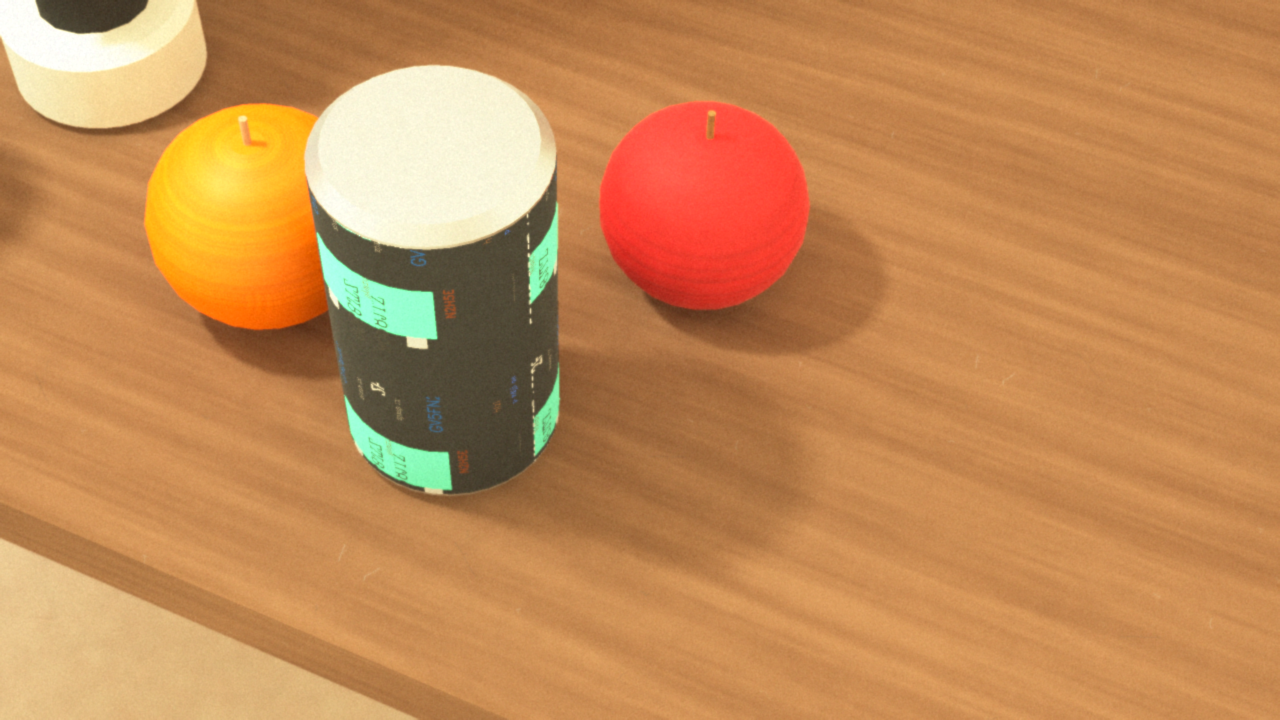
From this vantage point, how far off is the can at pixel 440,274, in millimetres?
457

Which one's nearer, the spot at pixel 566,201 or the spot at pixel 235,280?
spot at pixel 235,280

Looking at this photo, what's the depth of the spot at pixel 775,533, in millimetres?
539

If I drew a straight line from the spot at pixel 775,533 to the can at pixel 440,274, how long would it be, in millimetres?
144

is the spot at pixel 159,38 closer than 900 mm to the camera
Yes.

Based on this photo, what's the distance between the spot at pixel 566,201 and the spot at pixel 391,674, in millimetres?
187

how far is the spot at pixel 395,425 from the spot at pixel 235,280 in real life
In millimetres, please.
71

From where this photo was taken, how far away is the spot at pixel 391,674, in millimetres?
512

